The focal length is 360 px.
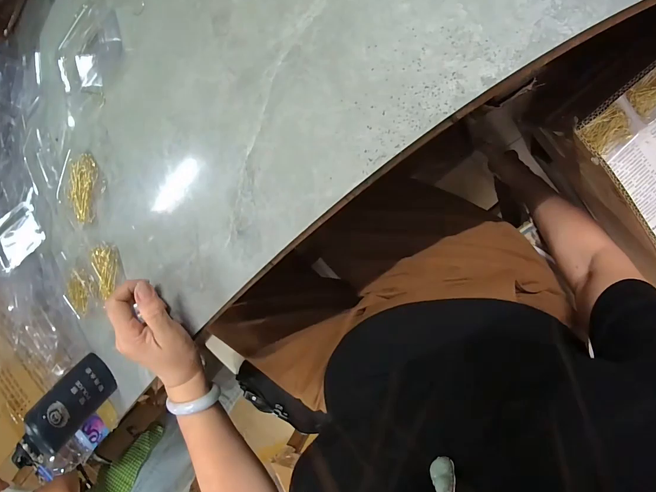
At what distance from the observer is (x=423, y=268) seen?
37.0 centimetres

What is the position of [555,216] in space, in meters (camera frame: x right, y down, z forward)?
(0.275, -0.044, 0.383)

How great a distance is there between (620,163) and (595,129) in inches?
2.21

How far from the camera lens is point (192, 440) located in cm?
31.3

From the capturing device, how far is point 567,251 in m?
0.351

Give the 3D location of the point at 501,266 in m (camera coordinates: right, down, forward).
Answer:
(0.183, 0.019, 0.352)

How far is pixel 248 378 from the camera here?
0.676m

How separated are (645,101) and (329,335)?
0.501m

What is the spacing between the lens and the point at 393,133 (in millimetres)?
202

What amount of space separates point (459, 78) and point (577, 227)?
0.280m

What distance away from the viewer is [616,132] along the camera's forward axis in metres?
0.311

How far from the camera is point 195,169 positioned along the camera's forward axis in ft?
0.859

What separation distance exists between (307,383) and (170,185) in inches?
13.15

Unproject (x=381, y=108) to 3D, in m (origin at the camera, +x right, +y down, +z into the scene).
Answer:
(0.029, -0.081, 0.200)

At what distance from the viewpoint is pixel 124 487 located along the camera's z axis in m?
0.641

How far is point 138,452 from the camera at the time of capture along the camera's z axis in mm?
741

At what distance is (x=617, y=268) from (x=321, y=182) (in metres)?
0.283
